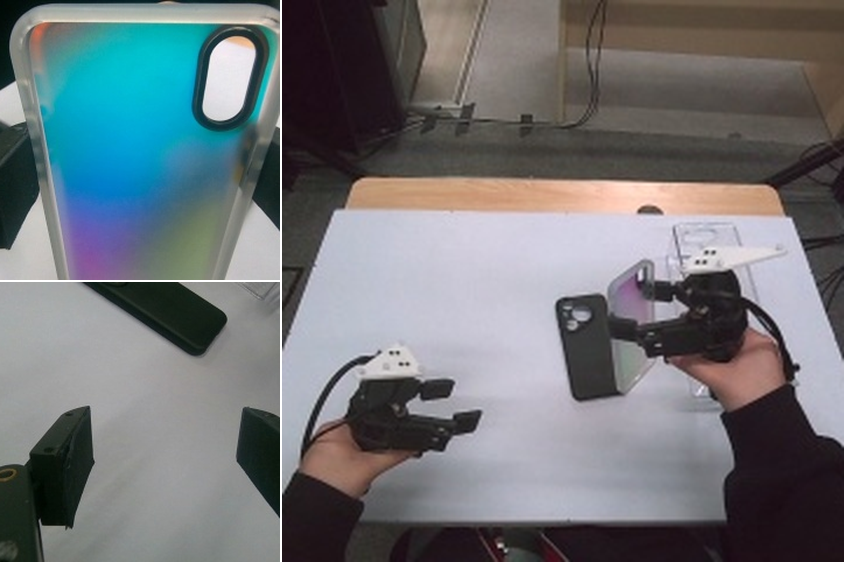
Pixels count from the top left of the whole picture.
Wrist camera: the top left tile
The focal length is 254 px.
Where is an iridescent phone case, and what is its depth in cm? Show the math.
Position in the image: (154, 145)
Endpoints: (32, 141), (269, 141)
Apparent span = 269 − 32 = 237 px
Physical span ≈ 7.7 cm
Depth = focal length × physical span / apparent span = 254 × 7.7 / 237 = 8.3 cm
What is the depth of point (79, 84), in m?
0.075
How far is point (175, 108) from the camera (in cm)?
7.7
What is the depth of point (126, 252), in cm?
10.6
